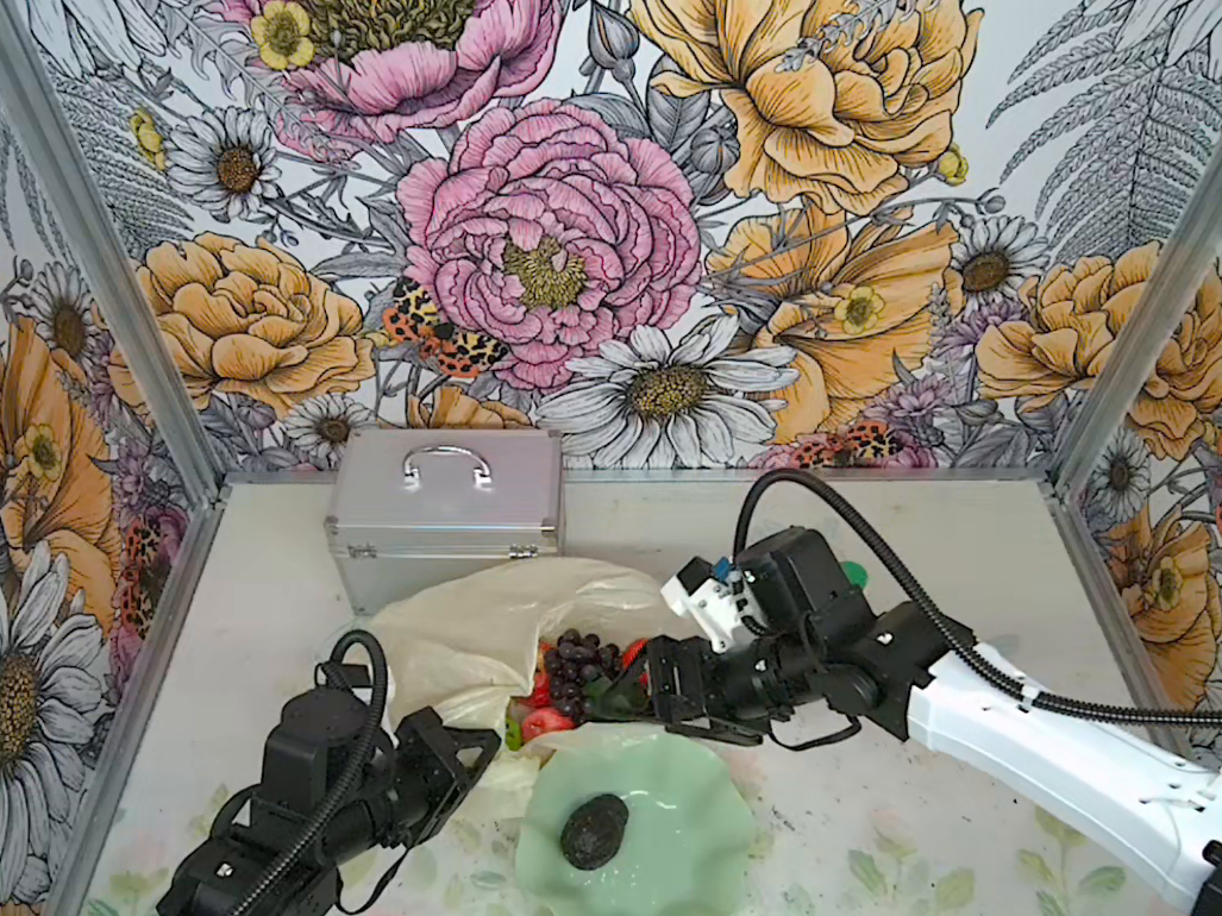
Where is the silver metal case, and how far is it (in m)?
(409, 508), 1.009 m
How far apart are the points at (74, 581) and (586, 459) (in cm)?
64.7
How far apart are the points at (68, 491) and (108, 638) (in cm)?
18.0
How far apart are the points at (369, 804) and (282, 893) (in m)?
0.104
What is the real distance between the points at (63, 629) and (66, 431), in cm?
21.2
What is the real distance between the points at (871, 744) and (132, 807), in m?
0.785
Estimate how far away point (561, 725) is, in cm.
93.2
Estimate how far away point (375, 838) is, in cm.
64.1
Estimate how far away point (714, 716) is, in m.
0.686
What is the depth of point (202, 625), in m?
1.093
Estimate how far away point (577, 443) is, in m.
1.246
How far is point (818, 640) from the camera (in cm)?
63.1
